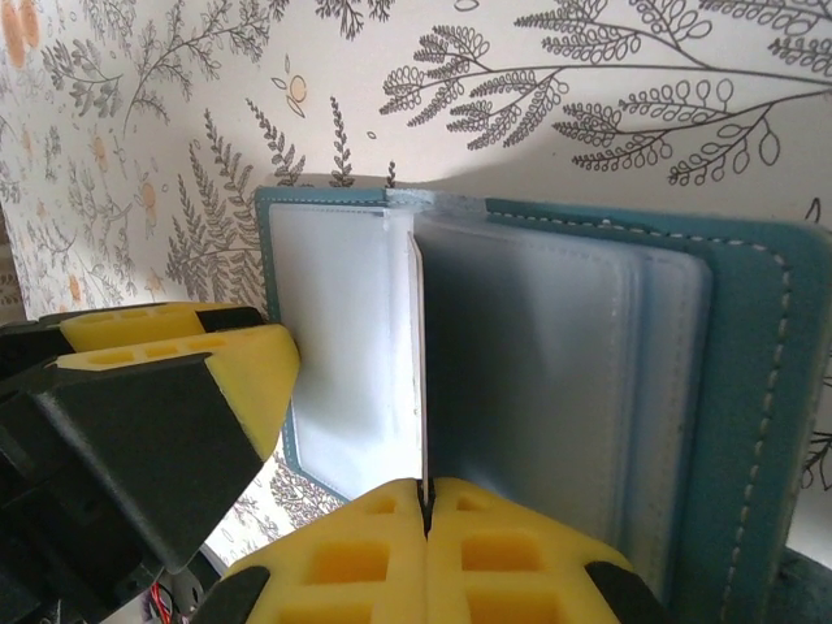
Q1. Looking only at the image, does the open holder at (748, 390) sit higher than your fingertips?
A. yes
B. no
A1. A. yes

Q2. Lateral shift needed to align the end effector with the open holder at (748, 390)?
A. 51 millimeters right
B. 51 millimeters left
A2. A. 51 millimeters right

